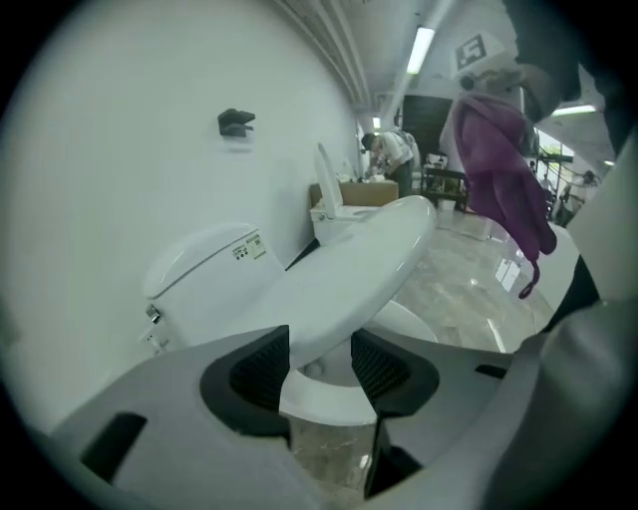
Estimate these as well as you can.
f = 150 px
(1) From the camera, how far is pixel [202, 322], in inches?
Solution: 11 inches, roughly.
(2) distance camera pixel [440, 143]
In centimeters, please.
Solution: Around 272 centimeters.
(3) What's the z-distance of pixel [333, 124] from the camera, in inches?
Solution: Around 70 inches.
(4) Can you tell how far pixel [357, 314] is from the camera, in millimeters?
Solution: Looks like 91 millimeters.
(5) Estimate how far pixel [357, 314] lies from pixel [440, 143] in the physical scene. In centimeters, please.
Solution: The distance is about 504 centimeters.
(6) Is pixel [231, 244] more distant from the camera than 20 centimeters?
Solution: Yes
